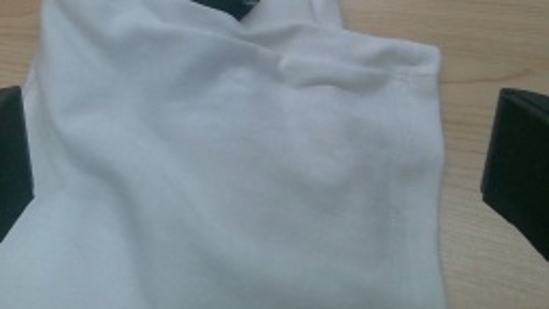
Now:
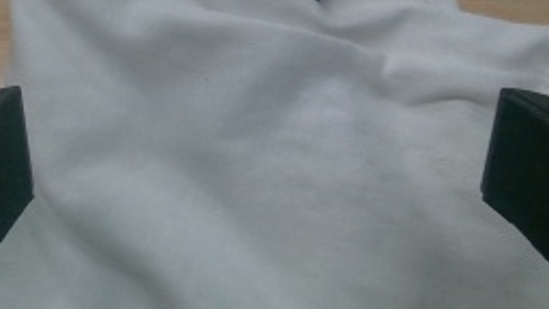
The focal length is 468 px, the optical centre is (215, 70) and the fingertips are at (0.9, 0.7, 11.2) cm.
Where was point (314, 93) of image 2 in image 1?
[228, 75]
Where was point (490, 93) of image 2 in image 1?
[350, 81]
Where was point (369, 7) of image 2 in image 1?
[274, 23]
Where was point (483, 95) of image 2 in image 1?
[345, 82]
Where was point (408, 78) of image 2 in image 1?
[296, 69]
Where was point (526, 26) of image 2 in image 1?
[380, 39]
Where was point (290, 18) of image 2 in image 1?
[215, 28]
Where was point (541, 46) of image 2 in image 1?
[388, 52]
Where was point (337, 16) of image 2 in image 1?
[251, 28]
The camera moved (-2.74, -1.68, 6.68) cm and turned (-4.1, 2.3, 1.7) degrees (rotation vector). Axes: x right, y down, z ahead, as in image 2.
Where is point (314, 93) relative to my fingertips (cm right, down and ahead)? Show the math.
Match in image 1: (228, 75)
Lens distortion: small
Without the rotation = (228, 75) rotated by (4.1, -2.3, -1.7) degrees = (209, 41)
Disparity in x = 209 - 314 = -105 px
Pixels from centre = 209 - 215 = -6 px
Depth = (focal length · move right - pixels from centre · move ahead) / disparity = (468 · (-2.74) - (-6) · 6.68) / (-105) = (-1282.32 - (-40.08)) / (-105) = -1242.24 / (-105) = 11.8 cm
Right of the camera = (x - centre x) · depth / focal length = (314 - 215) · 11.8 / 468 = 2.5 cm
Down from the camera = (y - centre y) · depth / focal length = (93 - 70) · 11.8 / 468 = 0.6 cm
Offset = (right, down, depth) - fingertips = (2.5, 0.6, 11.8) - (0.9, 0.7, 11.2) = (1.6, -0.1, 0.6) cm
Would closing now pinch that exact spot? maybe
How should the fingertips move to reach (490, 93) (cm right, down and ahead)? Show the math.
Match in image 1: (350, 81)
Lens distortion: small
Without the rotation = (350, 81) rotated by (4.1, -2.3, -1.7) degrees = (330, 44)
Disparity in x = 330 - 490 = -160 px
Pixels from centre = 330 - 215 = 115 px
Depth = (focal length · move right - pixels from centre · move ahead) / disparity = (468 · (-2.74) - 115 · 6.68) / (-160) = (-1282.32 - 768.2) / (-160) = -2050.52 / (-160) = 12.8 cm
Right of the camera = (x - centre x) · depth / focal length = (490 - 215) · 12.8 / 468 = 7.5 cm
Down from the camera = (y - centre y) · depth / focal length = (93 - 70) · 12.8 / 468 = 0.6 cm
Offset = (right, down, depth) - fingertips = (7.5, 0.6, 12.8) - (0.9, 0.7, 11.2) = (6.6, -0.1, 1.6) cm
Would closing now pinch that exact spot? no
